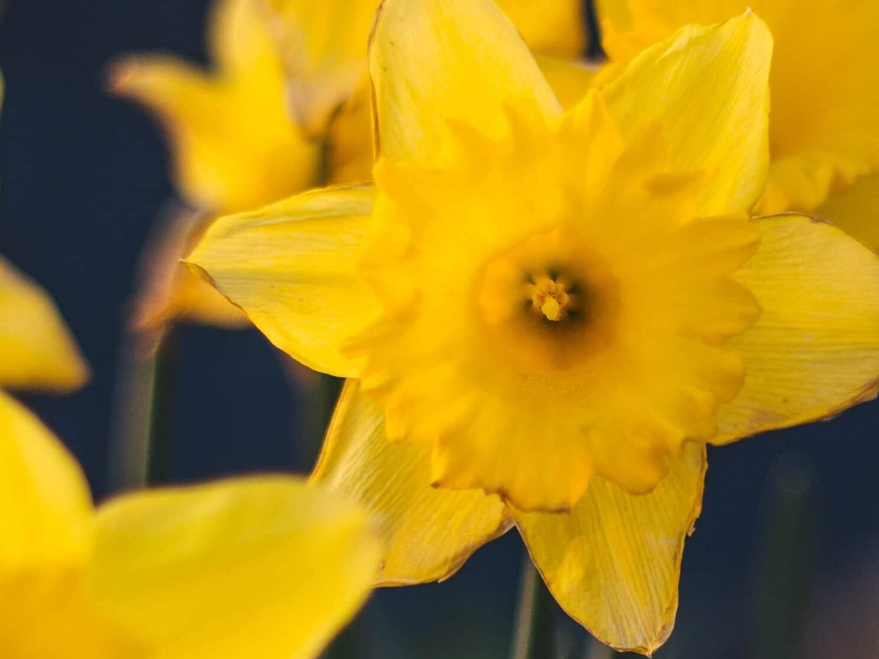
Operator: Estimate how far from the lens the yellow petal at x=232, y=586 is.
1) 25.8 centimeters
2) 43.7 centimeters
Robot: 1
